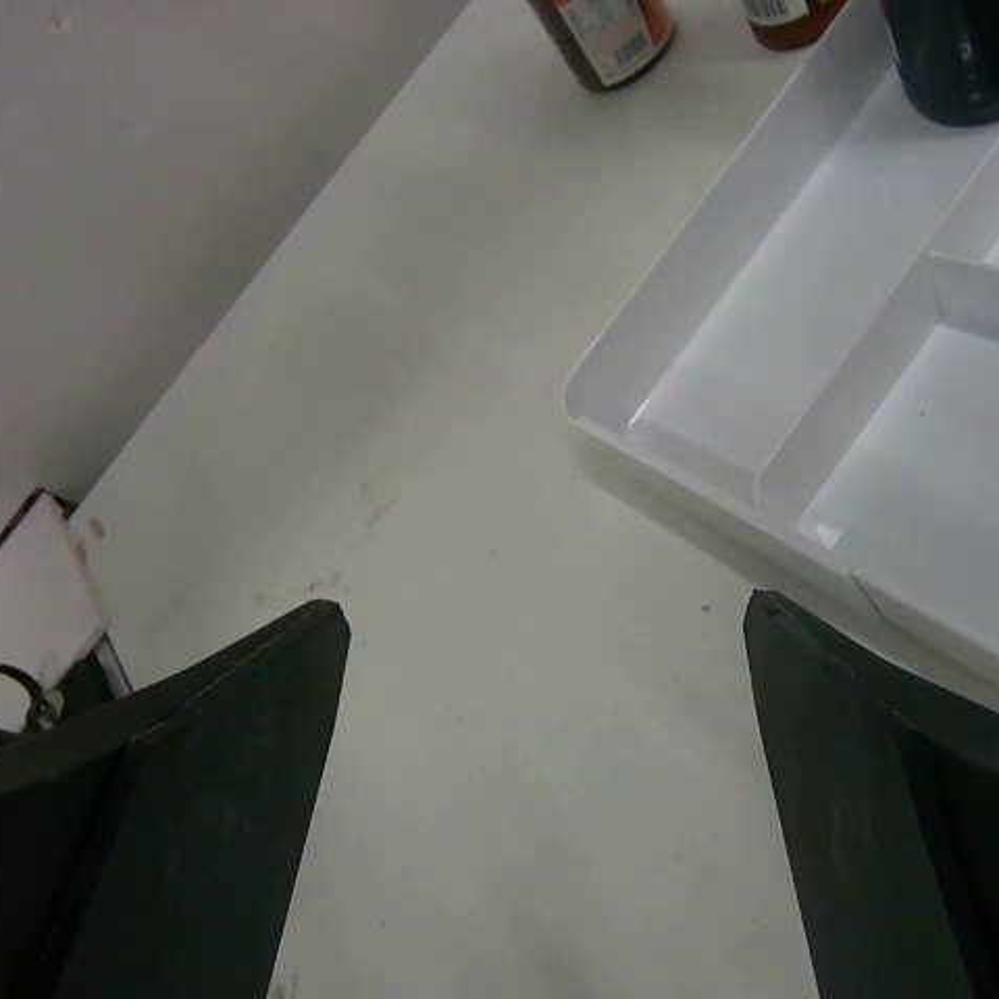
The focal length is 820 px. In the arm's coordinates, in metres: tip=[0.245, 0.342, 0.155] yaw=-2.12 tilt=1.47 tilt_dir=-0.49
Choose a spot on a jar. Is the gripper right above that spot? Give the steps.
Jar: pixel (612, 40)
Spot straight below the gripper: (786, 776)
Error right in the image ~ -0.018 m
Error up in the image ~ 0.367 m
Image right, in the arm's axes = (cos(yaw), sin(yaw)) = (cos(-2.12), sin(-2.12)) = (-0.522, -0.853)
Image up, in the arm's axes = (-sin(yaw), cos(yaw)) = (0.853, -0.522)
Move = error right * image right + error up * image up = -0.018 * (-0.522, -0.853) + 0.367 * (0.853, -0.522) = (0.322, -0.176) m
Target = tip + move = (0.245, 0.342) + (0.322, -0.176) = (0.567, 0.166) m
Length of the move = sqrt(0.322**2 + (-0.176)**2) = 0.367 m
Lined up (within 0.02 m)? 0.367 >= 0.02, so no
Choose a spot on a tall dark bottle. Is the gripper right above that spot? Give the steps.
Tall dark bottle: pixel (972, 57)
Spot straight below the gripper: (786, 776)
Error right in the image ~ 0.118 m
Error up in the image ~ 0.221 m
Image right, in the arm's axes = (cos(yaw), sin(yaw)) = (cos(-2.12), sin(-2.12)) = (-0.522, -0.853)
Image up, in the arm's axes = (-sin(yaw), cos(yaw)) = (0.853, -0.522)
Move = error right * image right + error up * image up = 0.118 * (-0.522, -0.853) + 0.221 * (0.853, -0.522) = (0.127, -0.216) m
Target = tip + move = (0.245, 0.342) + (0.127, -0.216) = (0.372, 0.126) m
Length of the move = sqrt(0.127**2 + (-0.216)**2) = 0.251 m
Lined up (within 0.02 m)? 0.251 >= 0.02, so no
